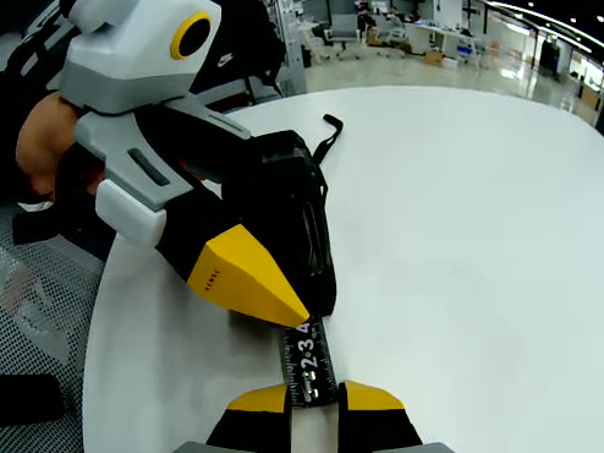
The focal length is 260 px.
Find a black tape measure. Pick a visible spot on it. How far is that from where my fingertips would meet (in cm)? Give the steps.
Where the fingertips would meet: pixel (325, 372), depth ≈ 12.5 cm
Black tape measure: pixel (308, 371), depth ≈ 11.0 cm
Forward = object depth − fingertip depth = 11.0 − 12.5 = -1.5 cm
Right of the fingertips ≈ -0.8 cm
Down from the fingertips ≈ -0.8 cm
Distance = √(forward² + right² + down²) = √((-1.5)² + (-0.8)² + (-0.8)²) = 1.9 cm
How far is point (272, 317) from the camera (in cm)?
10.4
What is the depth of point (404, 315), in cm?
13.9
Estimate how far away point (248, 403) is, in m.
0.08
